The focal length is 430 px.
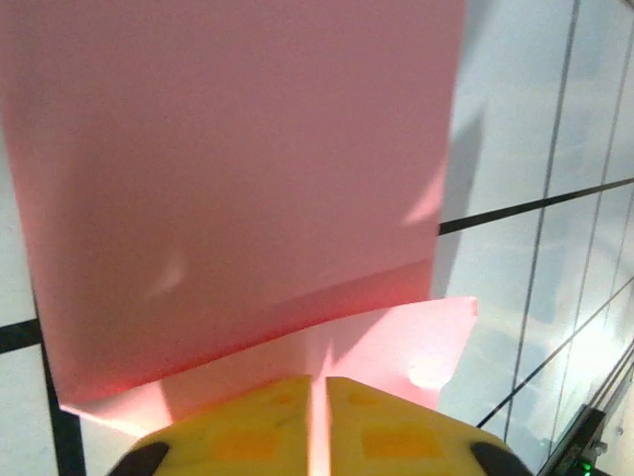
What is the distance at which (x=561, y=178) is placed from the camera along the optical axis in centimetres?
21.0

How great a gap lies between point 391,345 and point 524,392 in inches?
6.57

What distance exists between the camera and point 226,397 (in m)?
0.081

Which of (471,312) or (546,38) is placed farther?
(546,38)

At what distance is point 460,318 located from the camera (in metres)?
0.135

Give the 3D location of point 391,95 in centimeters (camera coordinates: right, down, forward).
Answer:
(1.8, -3.5, 10.7)

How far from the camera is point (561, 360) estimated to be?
0.283 metres

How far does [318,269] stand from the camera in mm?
100

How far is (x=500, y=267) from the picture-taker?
0.583 ft

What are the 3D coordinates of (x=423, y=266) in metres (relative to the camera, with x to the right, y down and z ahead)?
(0.033, 0.009, 0.133)

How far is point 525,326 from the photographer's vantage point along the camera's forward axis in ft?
0.710

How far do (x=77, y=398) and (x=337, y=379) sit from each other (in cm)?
4.7

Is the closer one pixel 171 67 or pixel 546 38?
pixel 171 67

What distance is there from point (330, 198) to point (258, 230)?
0.021 metres

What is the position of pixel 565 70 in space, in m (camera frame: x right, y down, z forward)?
(0.107, -0.072, 0.185)

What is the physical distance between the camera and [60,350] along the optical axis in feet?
0.207

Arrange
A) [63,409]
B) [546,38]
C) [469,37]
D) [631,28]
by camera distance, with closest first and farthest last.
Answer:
1. [63,409]
2. [469,37]
3. [546,38]
4. [631,28]

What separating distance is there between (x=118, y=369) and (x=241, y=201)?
1.40 inches

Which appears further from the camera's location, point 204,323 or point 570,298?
point 570,298

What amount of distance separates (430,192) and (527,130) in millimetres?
70

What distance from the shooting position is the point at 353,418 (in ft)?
0.234

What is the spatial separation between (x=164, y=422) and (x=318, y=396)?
1.22 inches

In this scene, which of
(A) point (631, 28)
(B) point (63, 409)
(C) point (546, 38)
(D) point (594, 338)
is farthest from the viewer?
(D) point (594, 338)
